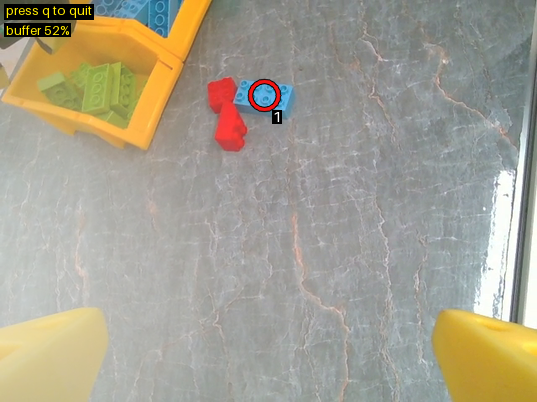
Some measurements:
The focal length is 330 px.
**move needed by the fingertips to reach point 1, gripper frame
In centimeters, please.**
Left: 0.6 centimetres / up: 1.8 centimetres / forward: 31.5 centimetres.

